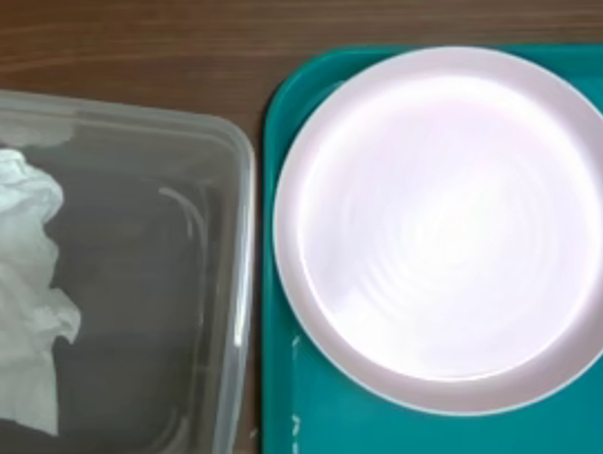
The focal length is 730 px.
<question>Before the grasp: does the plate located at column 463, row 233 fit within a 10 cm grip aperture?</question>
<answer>no</answer>
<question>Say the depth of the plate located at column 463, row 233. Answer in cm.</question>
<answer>roughly 38.4 cm</answer>
